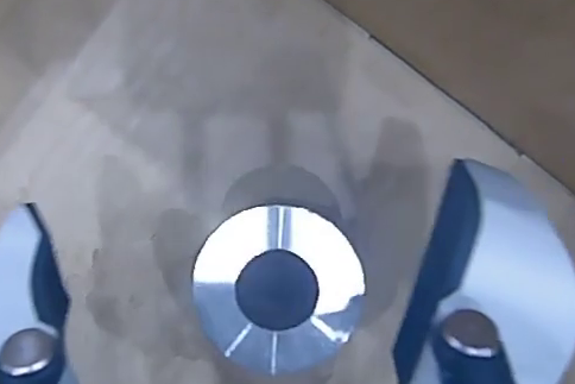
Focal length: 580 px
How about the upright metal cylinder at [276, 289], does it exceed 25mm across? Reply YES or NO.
YES.

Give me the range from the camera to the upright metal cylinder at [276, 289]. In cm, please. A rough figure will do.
12

